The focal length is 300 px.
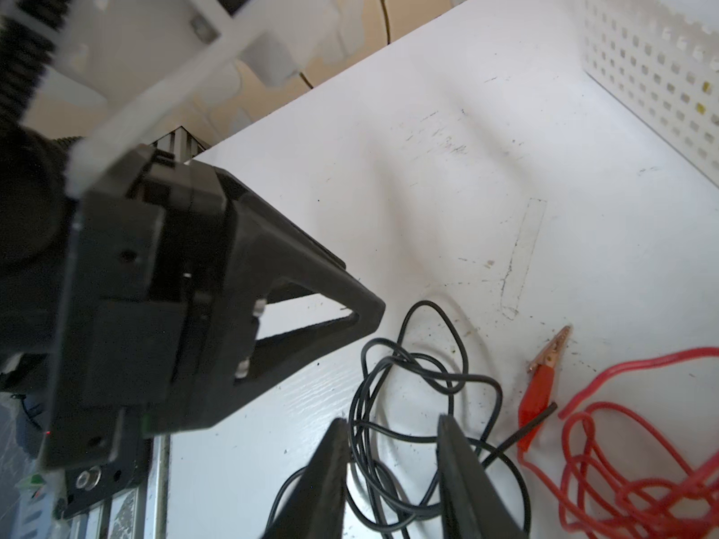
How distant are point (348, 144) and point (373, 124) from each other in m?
0.033

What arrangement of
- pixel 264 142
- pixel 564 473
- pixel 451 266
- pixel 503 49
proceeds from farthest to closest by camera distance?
pixel 264 142
pixel 503 49
pixel 451 266
pixel 564 473

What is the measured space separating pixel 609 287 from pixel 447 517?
0.171 metres

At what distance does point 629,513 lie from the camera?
12.8 centimetres

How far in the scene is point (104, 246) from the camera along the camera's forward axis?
69 millimetres

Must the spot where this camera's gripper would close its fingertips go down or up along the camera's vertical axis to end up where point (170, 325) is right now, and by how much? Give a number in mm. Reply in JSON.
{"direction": "up", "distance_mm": 35}

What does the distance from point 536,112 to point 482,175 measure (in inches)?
2.95

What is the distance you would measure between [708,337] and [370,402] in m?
0.189

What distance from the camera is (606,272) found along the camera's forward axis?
173 mm

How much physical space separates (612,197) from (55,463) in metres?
0.283

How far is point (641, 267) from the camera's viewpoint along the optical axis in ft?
0.546

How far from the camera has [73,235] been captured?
0.068 m

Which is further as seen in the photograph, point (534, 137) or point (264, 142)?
point (264, 142)

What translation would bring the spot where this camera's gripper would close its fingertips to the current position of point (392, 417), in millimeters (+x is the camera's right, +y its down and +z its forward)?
(12, 39, 95)

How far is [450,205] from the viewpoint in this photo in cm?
23.7

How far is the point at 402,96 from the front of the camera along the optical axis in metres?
0.316

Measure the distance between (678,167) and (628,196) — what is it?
3.8 cm

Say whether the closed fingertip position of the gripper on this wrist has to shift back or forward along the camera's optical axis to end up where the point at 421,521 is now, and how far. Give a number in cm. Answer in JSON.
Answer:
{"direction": "back", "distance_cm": 3.7}

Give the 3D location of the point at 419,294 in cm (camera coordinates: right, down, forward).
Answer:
(4.5, 1.7, 21.6)

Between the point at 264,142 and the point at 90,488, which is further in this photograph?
the point at 264,142

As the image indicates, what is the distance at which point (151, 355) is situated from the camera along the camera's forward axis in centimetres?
8.3

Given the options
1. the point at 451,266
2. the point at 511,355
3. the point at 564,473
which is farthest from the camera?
the point at 451,266

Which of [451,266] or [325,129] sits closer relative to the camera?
[451,266]

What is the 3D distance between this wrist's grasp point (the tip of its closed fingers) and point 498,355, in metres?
0.114

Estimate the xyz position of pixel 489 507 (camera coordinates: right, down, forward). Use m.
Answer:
(0.025, 0.042, 0.055)

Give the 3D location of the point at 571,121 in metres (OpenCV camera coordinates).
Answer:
(0.173, -0.113, 0.226)

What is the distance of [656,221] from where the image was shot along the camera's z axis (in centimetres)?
17.3
